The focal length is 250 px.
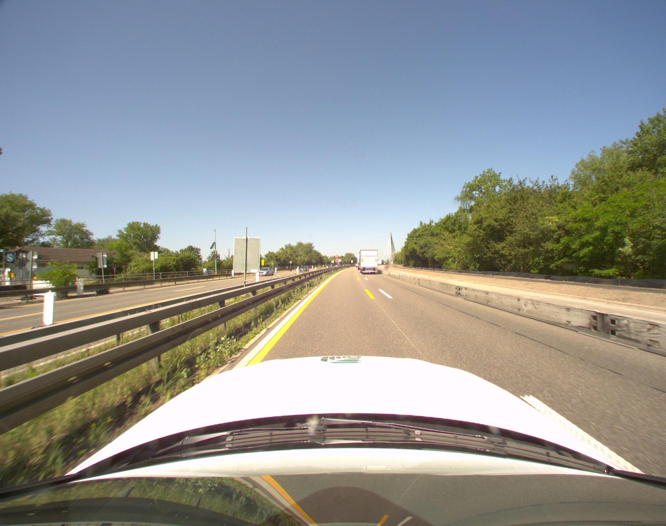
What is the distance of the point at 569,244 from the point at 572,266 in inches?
161

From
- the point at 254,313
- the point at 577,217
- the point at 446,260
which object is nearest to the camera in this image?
the point at 254,313

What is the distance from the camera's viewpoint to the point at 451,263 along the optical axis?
3820cm

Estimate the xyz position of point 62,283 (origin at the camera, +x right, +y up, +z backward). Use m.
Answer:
(-17.40, -1.38, -15.77)

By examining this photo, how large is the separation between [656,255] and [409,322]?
15.7 metres

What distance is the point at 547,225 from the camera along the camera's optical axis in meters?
18.6

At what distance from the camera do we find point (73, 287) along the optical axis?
1626cm

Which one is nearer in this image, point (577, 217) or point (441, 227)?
point (577, 217)

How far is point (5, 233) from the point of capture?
17726mm

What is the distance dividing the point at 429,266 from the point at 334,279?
3210cm

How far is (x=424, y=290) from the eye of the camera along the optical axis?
13514 millimetres

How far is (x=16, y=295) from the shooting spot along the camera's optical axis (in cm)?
1342

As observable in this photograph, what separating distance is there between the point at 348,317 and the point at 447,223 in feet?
190

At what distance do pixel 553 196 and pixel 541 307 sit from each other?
19.2 m

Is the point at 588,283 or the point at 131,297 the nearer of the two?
the point at 588,283

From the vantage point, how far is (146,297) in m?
16.2

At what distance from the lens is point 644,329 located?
13.7ft

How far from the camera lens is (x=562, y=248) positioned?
19207mm

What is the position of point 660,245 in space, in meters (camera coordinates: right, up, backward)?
(16.35, 0.82, -12.63)

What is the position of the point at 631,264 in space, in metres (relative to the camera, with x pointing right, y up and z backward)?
(20.30, -0.18, -17.22)

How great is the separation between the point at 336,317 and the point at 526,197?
84.4 feet

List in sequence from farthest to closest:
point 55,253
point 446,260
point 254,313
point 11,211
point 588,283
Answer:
point 55,253, point 446,260, point 11,211, point 588,283, point 254,313

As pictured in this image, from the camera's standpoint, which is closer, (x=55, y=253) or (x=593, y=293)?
(x=593, y=293)
